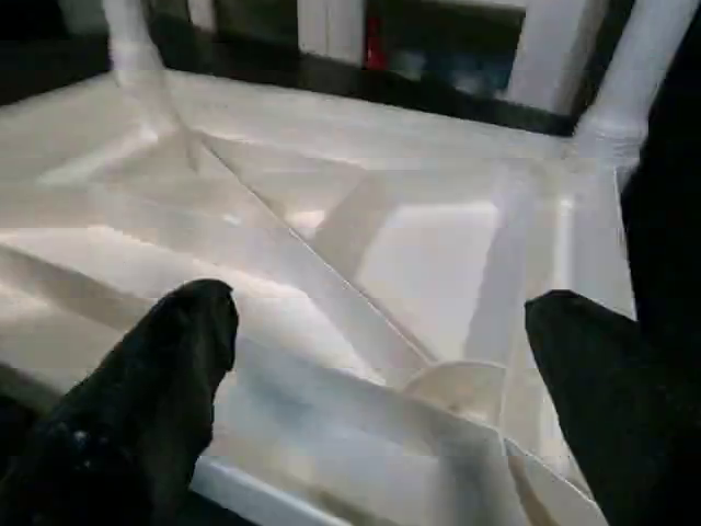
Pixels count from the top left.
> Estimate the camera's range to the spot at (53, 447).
5.5 centimeters.
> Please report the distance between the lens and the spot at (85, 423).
5.7 centimeters.
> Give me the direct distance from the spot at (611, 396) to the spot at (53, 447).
8.8 centimeters.
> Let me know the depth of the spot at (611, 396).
7.7 centimeters.
